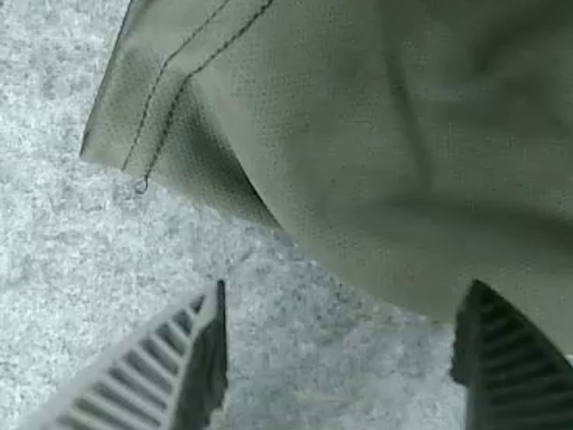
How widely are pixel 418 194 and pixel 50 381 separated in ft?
0.461

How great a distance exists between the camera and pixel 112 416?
0.305ft

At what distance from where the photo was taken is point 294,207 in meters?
0.191

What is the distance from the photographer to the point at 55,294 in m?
0.226

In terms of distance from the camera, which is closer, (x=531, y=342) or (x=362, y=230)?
(x=531, y=342)

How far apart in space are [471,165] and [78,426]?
0.447ft

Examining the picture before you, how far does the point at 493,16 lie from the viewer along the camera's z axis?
7.06 inches

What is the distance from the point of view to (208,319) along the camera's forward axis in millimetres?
114

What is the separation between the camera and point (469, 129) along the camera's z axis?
0.192 metres

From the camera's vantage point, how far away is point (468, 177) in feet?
0.646

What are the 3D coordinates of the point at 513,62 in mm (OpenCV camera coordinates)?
(59, -40, 184)

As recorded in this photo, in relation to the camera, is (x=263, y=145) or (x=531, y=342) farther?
(x=263, y=145)

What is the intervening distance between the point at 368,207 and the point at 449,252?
0.027 metres

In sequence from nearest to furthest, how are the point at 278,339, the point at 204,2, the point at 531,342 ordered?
the point at 531,342 → the point at 204,2 → the point at 278,339

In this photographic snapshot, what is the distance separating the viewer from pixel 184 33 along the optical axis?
0.169m

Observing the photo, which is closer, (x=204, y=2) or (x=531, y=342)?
(x=531, y=342)

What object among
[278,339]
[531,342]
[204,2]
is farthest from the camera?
[278,339]

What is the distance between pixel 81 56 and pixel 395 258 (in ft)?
0.331

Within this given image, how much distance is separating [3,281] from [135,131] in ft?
0.238

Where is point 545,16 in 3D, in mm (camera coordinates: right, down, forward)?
(66, -51, 179)

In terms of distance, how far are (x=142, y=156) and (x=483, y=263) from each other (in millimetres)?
101

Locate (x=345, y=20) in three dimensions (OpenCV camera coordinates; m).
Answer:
(0.015, -0.048, 0.173)

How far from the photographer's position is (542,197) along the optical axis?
7.84 inches
